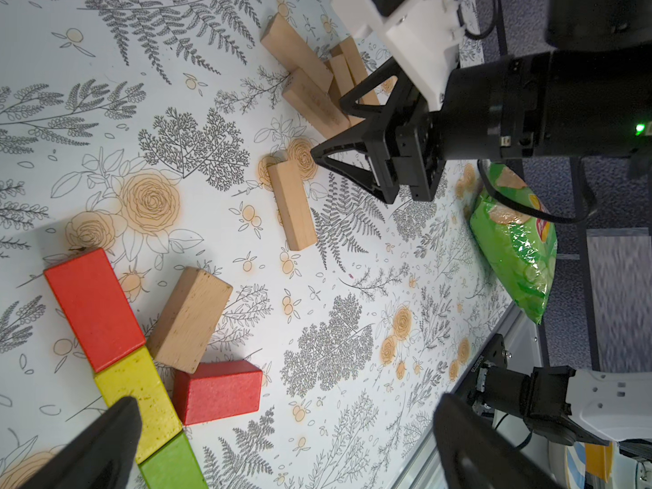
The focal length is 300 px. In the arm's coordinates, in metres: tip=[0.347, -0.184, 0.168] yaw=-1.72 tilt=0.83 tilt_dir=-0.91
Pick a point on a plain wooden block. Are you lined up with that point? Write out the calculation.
Plain wooden block: pixel (192, 311)
Where the gripper would land if lowered vertically: (169, 339)
Offset right in the image ≈ 0.014 m
Offset up in the image ≈ 0.015 m
Image right, in the arm's axes = (cos(yaw), sin(yaw)) = (cos(-1.72), sin(-1.72)) = (-0.149, -0.989)
Image up, in the arm's axes = (-sin(yaw), cos(yaw)) = (0.989, -0.149)
Move = offset right × image right + offset up × image up = 0.014 × (-0.149, -0.989) + 0.015 × (0.989, -0.149) = (0.013, -0.016) m
Goal = tip + move = (0.347, -0.184) + (0.013, -0.016) = (0.360, -0.200) m
Distance to move = √(0.013² + (-0.016)²) = 0.021 m
Lined up (within 0.02 m)? 0.021 ≥ 0.02, so no
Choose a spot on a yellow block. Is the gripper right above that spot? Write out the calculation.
Yellow block: pixel (130, 377)
Where the gripper would land if lowered vertically: (169, 339)
Offset right in the image ≈ -0.022 m
Offset up in the image ≈ -0.016 m
Image right, in the arm's axes = (cos(yaw), sin(yaw)) = (cos(-1.72), sin(-1.72)) = (-0.149, -0.989)
Image up, in the arm's axes = (-sin(yaw), cos(yaw)) = (0.989, -0.149)
Move = offset right × image right + offset up × image up = -0.022 × (-0.149, -0.989) + (-0.016) × (0.989, -0.149) = (-0.013, 0.024) m
Goal = tip + move = (0.347, -0.184) + (-0.013, 0.024) = (0.334, -0.160) m
Distance to move = √((-0.013)² + 0.024²) = 0.027 m
Lined up (within 0.02 m)? 0.027 ≥ 0.02, so no
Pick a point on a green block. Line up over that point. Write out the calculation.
Green block: pixel (171, 474)
Where the gripper would land if lowered vertically: (169, 339)
Offset right in the image ≈ 0.005 m
Offset up in the image ≈ -0.078 m
Image right, in the arm's axes = (cos(yaw), sin(yaw)) = (cos(-1.72), sin(-1.72)) = (-0.149, -0.989)
Image up, in the arm's axes = (-sin(yaw), cos(yaw)) = (0.989, -0.149)
Move = offset right × image right + offset up × image up = 0.005 × (-0.149, -0.989) + (-0.078) × (0.989, -0.149) = (-0.078, 0.007) m
Goal = tip + move = (0.347, -0.184) + (-0.078, 0.007) = (0.269, -0.177) m
Distance to move = √((-0.078)² + 0.007²) = 0.078 m
Lined up already (within 0.02 m)? 0.078 ≥ 0.02, so no
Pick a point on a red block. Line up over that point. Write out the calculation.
Red block: pixel (85, 285)
Where the gripper would land if lowered vertically: (169, 339)
Offset right in the image ≈ -0.046 m
Offset up in the image ≈ 0.033 m
Image right, in the arm's axes = (cos(yaw), sin(yaw)) = (cos(-1.72), sin(-1.72)) = (-0.149, -0.989)
Image up, in the arm's axes = (-sin(yaw), cos(yaw)) = (0.989, -0.149)
Move = offset right × image right + offset up × image up = -0.046 × (-0.149, -0.989) + 0.033 × (0.989, -0.149) = (0.039, 0.041) m
Goal = tip + move = (0.347, -0.184) + (0.039, 0.041) = (0.386, -0.143) m
Distance to move = √(0.039² + 0.041²) = 0.057 m
Lined up already (within 0.02 m)? 0.057 ≥ 0.02, so no
